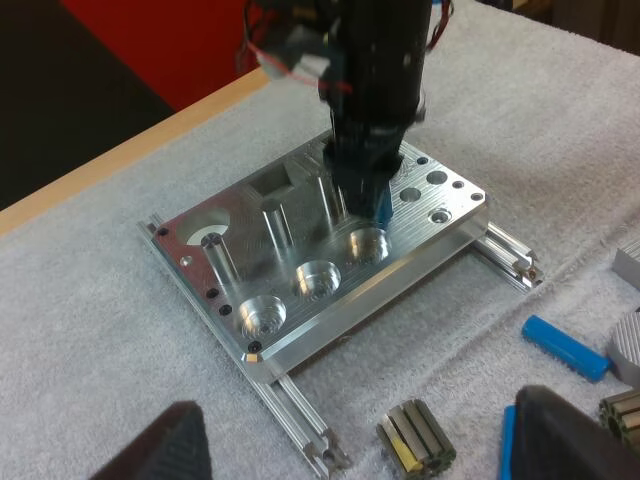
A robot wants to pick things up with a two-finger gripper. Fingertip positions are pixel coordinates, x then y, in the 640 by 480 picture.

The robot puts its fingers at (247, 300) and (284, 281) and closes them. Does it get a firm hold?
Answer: No

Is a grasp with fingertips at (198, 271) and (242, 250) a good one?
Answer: Yes

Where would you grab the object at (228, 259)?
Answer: [[200, 276], [245, 255]]

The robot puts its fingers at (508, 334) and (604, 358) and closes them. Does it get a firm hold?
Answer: No

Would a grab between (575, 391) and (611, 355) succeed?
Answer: No

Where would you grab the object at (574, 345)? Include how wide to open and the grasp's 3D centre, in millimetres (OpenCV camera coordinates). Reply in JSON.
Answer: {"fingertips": [[546, 368], [578, 334]], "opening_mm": 39, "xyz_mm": [168, 73, 447]}

